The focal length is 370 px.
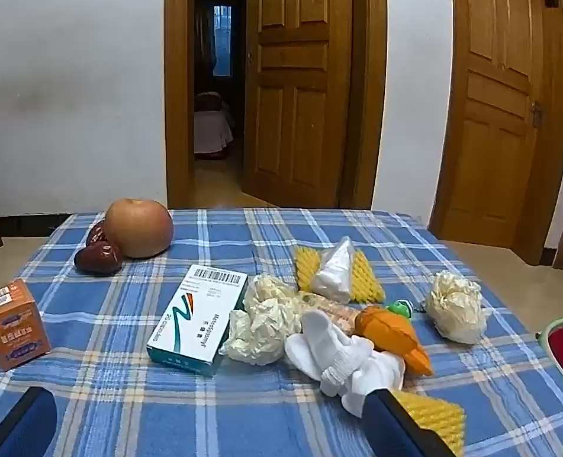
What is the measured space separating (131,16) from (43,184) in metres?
0.934

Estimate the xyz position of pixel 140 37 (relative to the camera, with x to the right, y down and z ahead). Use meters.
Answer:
(-0.569, -0.871, 1.368)

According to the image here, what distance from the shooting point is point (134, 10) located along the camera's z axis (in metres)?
1.314

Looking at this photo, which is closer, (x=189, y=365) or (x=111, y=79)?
(x=189, y=365)

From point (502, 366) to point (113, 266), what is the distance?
38.4 cm

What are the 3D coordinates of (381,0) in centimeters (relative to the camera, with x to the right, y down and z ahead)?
(50.4, -105.4, 139.7)

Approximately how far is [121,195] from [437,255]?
1.534 m

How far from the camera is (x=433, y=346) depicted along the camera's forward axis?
11.21 inches

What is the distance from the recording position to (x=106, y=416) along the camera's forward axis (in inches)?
7.21

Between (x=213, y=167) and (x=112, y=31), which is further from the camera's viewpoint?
(x=213, y=167)

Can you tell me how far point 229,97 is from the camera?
3875 millimetres

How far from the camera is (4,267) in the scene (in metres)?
1.347

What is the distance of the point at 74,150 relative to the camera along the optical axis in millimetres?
1511

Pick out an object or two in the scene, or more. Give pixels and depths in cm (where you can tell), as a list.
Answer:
- yellow foam net (431, 422)
- orange carrot toy (391, 335): 22.0 cm
- white sock (341, 359): 21.0 cm

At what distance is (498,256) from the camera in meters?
2.020

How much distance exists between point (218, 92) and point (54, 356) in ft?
13.177

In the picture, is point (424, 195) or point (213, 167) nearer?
point (424, 195)

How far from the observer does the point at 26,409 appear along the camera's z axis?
70 mm
